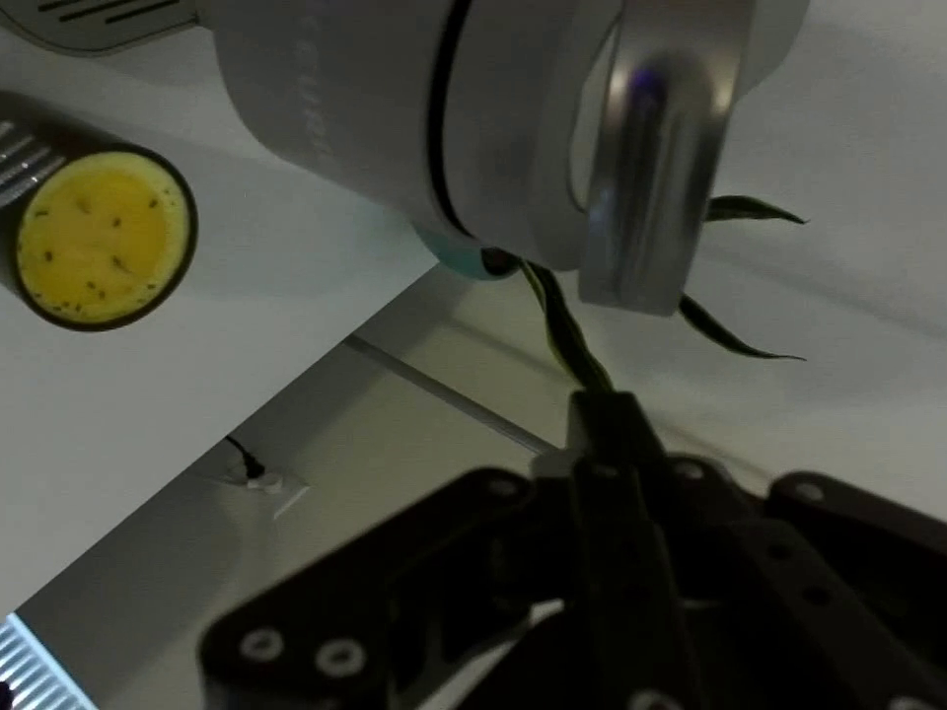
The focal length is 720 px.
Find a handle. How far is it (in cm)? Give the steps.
Pixel: (679, 35)
Edges: (599, 135), (717, 160)
Size in the image = sqrt((717 - 599)^2 + (160 - 135)^2) = 121 px
Real size: about 2.6 cm
Depth = focal length * real size / size in the image = 720 * 2.6 / 121 = 15.5 cm
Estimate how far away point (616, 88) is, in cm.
15.5
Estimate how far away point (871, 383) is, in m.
0.93
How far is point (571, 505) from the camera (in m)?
0.12
